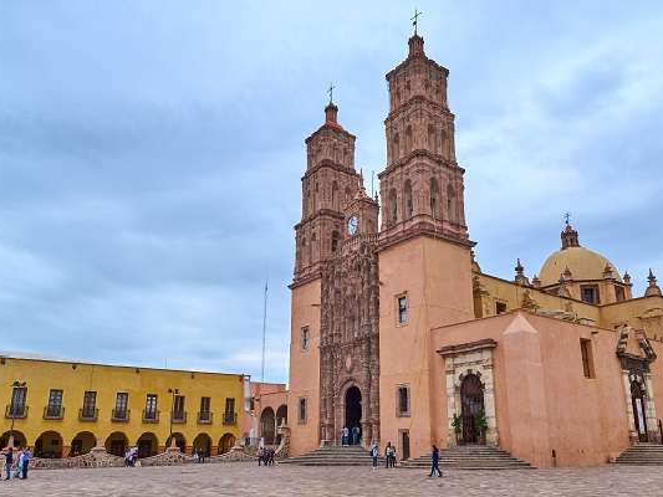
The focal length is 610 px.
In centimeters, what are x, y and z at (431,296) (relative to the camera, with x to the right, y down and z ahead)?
(464, 223, 2839)

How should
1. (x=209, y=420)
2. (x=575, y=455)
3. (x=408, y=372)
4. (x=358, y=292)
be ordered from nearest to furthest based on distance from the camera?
(x=575, y=455) → (x=408, y=372) → (x=358, y=292) → (x=209, y=420)

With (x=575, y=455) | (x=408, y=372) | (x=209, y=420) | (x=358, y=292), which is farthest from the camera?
(x=209, y=420)

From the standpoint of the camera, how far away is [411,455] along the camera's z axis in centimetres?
2746

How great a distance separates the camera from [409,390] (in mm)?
28243

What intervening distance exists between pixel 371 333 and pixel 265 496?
1768 cm

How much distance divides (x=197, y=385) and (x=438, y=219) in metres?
22.5

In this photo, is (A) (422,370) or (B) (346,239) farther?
(B) (346,239)

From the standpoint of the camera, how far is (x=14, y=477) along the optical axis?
24.1 meters

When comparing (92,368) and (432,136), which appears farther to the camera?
(92,368)

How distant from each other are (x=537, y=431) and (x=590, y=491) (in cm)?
901

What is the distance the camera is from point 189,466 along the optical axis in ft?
102

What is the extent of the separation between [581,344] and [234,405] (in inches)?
1054

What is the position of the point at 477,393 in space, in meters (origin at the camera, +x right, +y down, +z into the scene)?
(6.15, 6.11, 25.66)

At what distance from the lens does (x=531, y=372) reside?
23586mm

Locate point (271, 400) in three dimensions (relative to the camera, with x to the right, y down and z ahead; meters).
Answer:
(-4.32, 11.10, 44.95)

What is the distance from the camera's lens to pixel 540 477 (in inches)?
728

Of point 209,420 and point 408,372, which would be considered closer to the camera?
point 408,372

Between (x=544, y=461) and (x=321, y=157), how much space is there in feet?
78.7

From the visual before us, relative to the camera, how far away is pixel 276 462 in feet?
107

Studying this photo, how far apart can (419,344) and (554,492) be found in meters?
14.2

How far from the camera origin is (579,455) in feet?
79.5

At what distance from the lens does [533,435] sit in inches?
904
